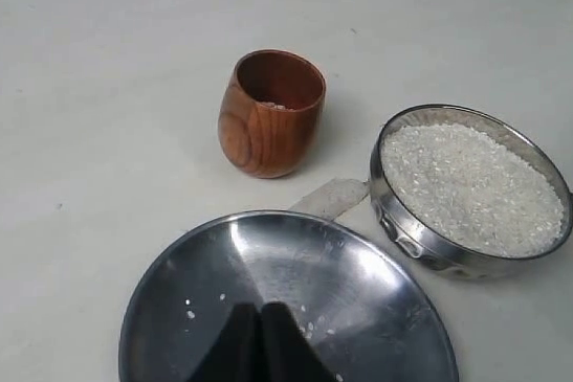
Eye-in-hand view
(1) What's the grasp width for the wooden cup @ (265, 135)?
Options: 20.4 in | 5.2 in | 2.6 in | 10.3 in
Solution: 2.6 in
